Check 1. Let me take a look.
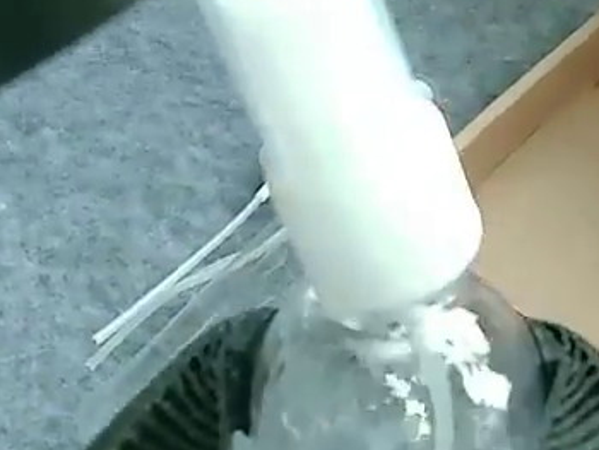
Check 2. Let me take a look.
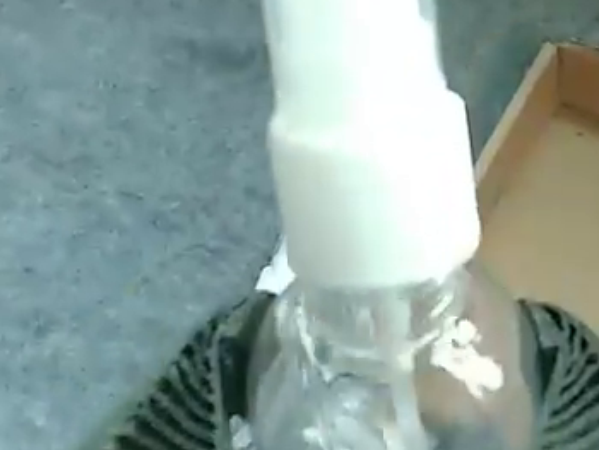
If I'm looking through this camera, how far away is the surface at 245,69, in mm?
Depth: 380 mm.
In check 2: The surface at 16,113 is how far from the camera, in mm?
That's 397 mm.
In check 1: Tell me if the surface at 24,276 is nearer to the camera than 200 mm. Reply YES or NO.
NO
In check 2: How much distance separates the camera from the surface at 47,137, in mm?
Estimated at 388 mm.
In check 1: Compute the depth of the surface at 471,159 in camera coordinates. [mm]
274 mm from the camera.
